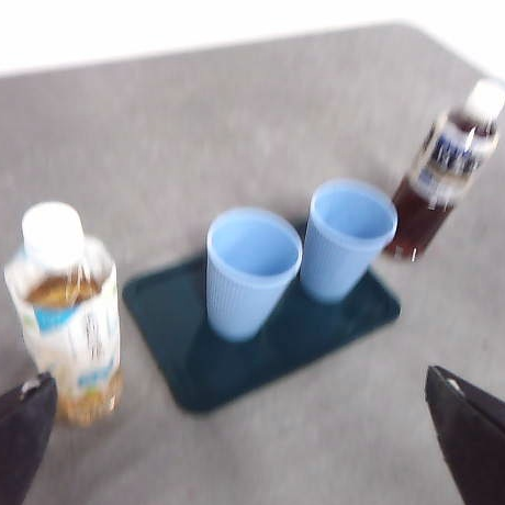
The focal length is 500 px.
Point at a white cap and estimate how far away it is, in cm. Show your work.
Location: (53, 231)
Endpoints: (53, 202), (53, 268)
Apparent size = 268 - 202 = 66 px
True size ≈ 4.0 cm
Distance = focal length * true size / apparent size = 500 * 4.0 / 66 = 30.3 cm
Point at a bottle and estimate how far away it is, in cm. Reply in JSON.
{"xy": [60, 279], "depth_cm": 29.9}
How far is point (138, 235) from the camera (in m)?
0.561
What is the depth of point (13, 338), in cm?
46.0
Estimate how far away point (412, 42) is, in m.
1.001
